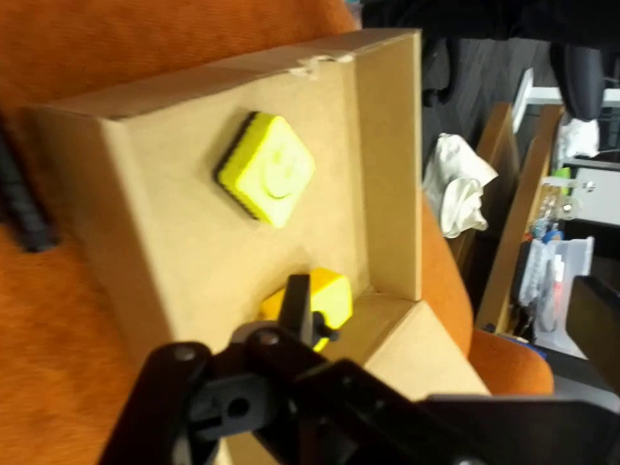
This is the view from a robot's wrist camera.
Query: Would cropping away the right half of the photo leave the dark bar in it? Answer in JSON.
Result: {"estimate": "yes"}
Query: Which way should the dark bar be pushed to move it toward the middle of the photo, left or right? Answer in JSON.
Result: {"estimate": "right"}
